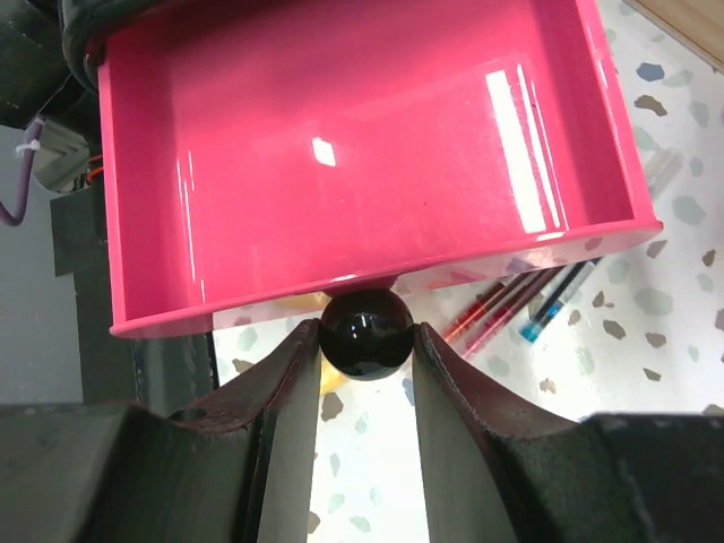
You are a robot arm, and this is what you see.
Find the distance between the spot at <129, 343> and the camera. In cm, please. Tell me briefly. Seen from the camera, the spot at <129, 343> lies at a depth of 33.4 centimeters.
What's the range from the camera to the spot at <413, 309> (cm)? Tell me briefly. Relative to the camera, the spot at <413, 309> sits at a depth of 29.3 centimeters.
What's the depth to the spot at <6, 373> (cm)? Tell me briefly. The camera is separated from the spot at <6, 373> by 35.7 centimeters.
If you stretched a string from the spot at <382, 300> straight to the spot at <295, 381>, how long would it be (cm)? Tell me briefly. The straight-line distance between the spot at <382, 300> and the spot at <295, 381> is 4.9 centimeters.
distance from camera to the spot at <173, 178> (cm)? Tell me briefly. The distance from the camera to the spot at <173, 178> is 18.6 centimeters.
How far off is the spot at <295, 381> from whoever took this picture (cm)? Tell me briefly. The spot at <295, 381> sits 9.5 centimeters from the camera.
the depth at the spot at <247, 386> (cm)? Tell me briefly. The range from the camera to the spot at <247, 386> is 9.0 centimeters.
